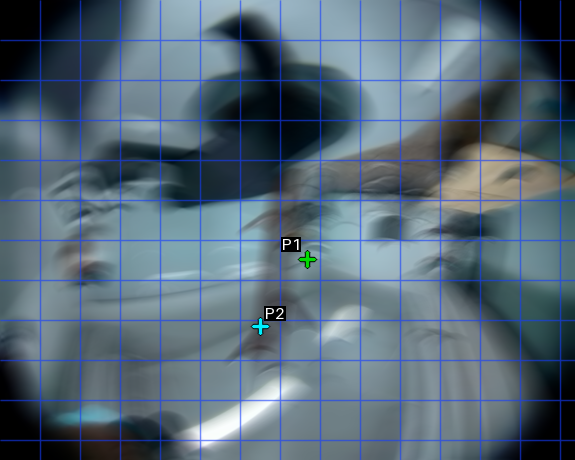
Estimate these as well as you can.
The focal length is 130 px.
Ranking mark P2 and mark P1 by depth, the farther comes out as mark P1.
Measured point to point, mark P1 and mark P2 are 2.6 m apart.
